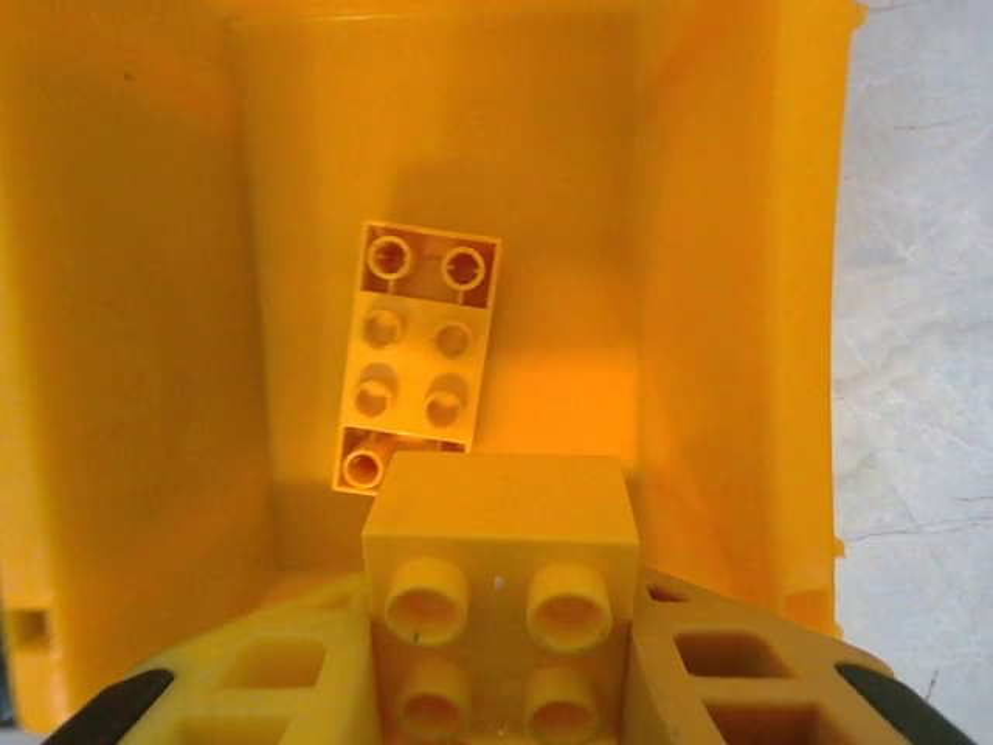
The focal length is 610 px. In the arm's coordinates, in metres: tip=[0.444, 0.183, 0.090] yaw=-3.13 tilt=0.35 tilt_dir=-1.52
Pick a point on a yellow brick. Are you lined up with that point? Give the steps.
Yellow brick: pixel (500, 536)
Spot straight below the gripper: (499, 604)
Offset right in the image ≈ 0.000 m
Offset up in the image ≈ 0.020 m
Image right, in the arm's axes = (cos(yaw), sin(yaw)) = (cos(-3.13), sin(-3.13)) = (-1.000, -0.012)
Image up, in the arm's axes = (-sin(yaw), cos(yaw)) = (0.012, -1.000)
Move = offset right × image right + offset up × image up = 0.000 × (-1.000, -0.012) + 0.020 × (0.012, -1.000) = (0.000, -0.020) m
Target = tip + move = (0.444, 0.183) + (0.000, -0.020) = (0.444, 0.163) m
Distance to move = √(0.000² + (-0.020)²) = 0.02000 m
Lined up (within 0.02 m)? 0.02000 ≥ 0.02, so no
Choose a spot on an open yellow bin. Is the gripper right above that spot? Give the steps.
Open yellow bin: pixel (141, 311)
Spot straight below the gripper: (499, 604)
Offset right in the image ≈ -0.063 m
Offset up in the image ≈ 0.046 m
Image right, in the arm's axes = (cos(yaw), sin(yaw)) = (cos(-3.13), sin(-3.13)) = (-1.000, -0.012)
Image up, in the arm's axes = (-sin(yaw), cos(yaw)) = (0.012, -1.000)
Move = offset right × image right + offset up × image up = -0.063 × (-1.000, -0.012) + 0.046 × (0.012, -1.000) = (0.064, -0.045) m
Target = tip + move = (0.444, 0.183) + (0.064, -0.045) = (0.508, 0.138) m
Distance to move = √(0.064² + (-0.045)²) = 0.078 m
Lined up (within 0.02 m)? 0.078 ≥ 0.02, so no
